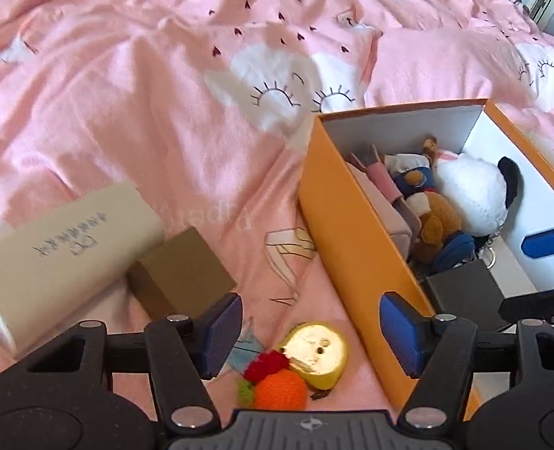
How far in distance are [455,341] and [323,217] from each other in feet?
0.85

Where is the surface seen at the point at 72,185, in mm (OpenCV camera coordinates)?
(-163, -29, 285)

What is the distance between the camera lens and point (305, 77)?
480 millimetres

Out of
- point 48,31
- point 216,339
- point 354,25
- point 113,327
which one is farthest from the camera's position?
point 354,25

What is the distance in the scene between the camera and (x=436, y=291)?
1.058 ft

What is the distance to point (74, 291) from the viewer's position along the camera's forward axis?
22.5 cm

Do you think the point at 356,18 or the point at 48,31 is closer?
the point at 48,31

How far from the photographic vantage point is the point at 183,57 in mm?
400

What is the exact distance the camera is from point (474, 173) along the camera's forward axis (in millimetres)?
356

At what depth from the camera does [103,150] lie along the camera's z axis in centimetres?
30.7

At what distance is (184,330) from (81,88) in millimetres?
325

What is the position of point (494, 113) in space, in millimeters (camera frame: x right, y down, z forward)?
(232, -118, 370)

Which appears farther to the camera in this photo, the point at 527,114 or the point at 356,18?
the point at 356,18

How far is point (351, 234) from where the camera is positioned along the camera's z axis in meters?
0.30

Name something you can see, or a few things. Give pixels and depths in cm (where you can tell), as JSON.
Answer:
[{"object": "shiny gold rounded trinket", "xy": [317, 354], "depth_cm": 30.0}, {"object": "pink printed duvet", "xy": [138, 74], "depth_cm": 36.1}, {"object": "flat dark grey square case", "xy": [466, 293], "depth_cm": 32.4}, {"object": "small brown cardboard box", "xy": [181, 277], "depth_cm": 28.0}, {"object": "pale pink fabric pouch", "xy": [378, 202]}, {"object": "white-and-black plush toy", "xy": [474, 192], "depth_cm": 34.9}]

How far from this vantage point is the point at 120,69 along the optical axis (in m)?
0.36

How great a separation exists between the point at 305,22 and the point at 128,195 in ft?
1.45

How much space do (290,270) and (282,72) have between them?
0.813 feet
